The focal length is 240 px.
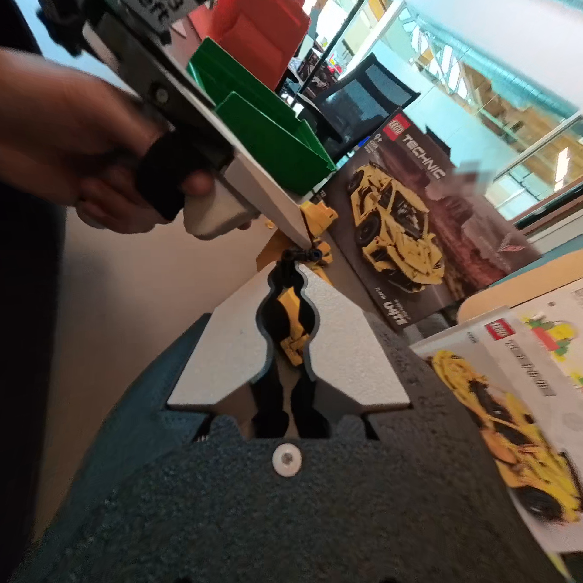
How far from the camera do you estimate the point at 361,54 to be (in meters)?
4.570

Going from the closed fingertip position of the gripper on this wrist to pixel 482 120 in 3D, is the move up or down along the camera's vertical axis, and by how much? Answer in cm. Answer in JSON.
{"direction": "up", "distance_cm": 251.3}

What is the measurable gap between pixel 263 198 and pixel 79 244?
177mm

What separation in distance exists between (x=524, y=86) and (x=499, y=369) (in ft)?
16.308

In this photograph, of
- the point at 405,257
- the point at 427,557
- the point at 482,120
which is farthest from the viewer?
the point at 482,120

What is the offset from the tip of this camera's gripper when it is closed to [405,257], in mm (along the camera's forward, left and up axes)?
(343, -233, 53)

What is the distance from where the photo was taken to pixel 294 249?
15.5cm

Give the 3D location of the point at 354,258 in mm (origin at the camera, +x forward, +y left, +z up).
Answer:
(560, -145, 76)

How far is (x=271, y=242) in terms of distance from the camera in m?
0.163

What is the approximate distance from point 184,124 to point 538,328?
50.5 cm

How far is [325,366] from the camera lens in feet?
0.242

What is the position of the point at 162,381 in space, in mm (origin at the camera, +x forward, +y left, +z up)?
(70, 37, -26)

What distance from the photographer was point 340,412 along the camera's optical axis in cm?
6.8

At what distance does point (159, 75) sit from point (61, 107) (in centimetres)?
5.7

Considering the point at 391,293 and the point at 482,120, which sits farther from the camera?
the point at 482,120

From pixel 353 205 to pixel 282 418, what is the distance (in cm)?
47.6

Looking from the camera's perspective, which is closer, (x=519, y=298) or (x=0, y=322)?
(x=0, y=322)

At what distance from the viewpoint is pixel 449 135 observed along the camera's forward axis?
3.711 m

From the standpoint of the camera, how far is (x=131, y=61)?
0.350 feet

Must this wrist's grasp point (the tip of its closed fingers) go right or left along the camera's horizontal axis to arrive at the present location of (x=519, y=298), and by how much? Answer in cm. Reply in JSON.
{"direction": "right", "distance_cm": 35.9}

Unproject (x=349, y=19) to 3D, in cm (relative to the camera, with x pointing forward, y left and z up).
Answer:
(211.9, -49.8, 235.3)

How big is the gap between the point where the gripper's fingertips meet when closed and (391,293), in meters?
0.420

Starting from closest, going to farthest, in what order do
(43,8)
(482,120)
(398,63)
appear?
(43,8)
(482,120)
(398,63)

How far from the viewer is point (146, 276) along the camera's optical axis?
228mm

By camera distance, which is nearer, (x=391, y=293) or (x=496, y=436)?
(x=496, y=436)

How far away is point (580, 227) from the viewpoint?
8.604 feet

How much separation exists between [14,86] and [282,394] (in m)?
0.270
